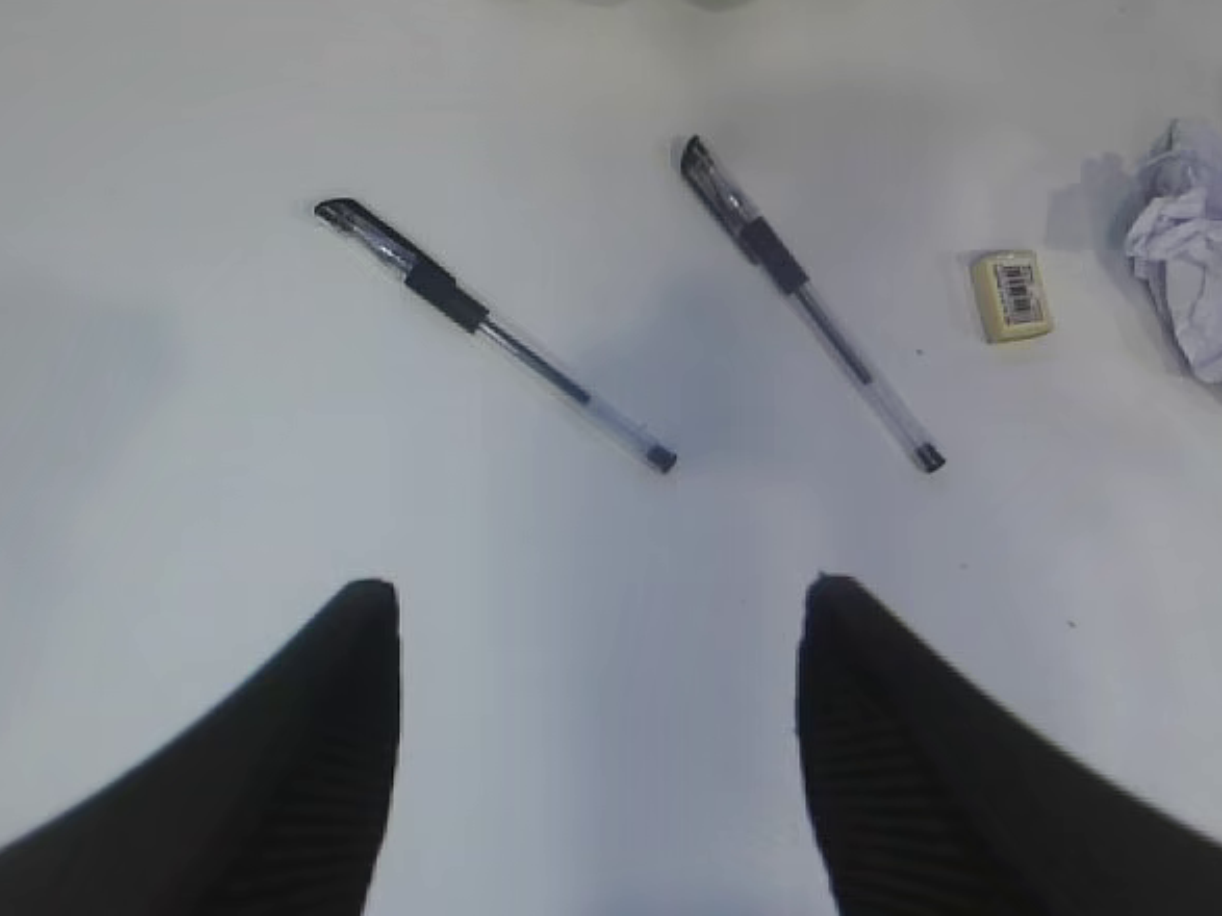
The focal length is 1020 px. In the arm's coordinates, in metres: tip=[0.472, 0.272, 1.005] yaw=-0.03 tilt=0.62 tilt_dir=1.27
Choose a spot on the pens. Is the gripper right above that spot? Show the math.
Pens: at (494, 336)
Spot straight below the gripper: (462, 627)
Offset right in the image ≈ 0.007 m
Offset up in the image ≈ 0.098 m
Image right, in the arm's axes = (cos(yaw), sin(yaw)) = (cos(-0.03), sin(-0.03)) = (1.000, -0.030)
Image up, in the arm's axes = (-sin(yaw), cos(yaw)) = (0.030, 1.000)
Move = offset right × image right + offset up × image up = 0.007 × (1.000, -0.030) + 0.098 × (0.030, 1.000) = (0.010, 0.098) m
Target = tip + move = (0.472, 0.272) + (0.010, 0.098) = (0.482, 0.370) m
Length of the move = √(0.010² + 0.098²) = 0.099 m
Lined up (within 0.02 m)? 0.099 ≥ 0.02, so no
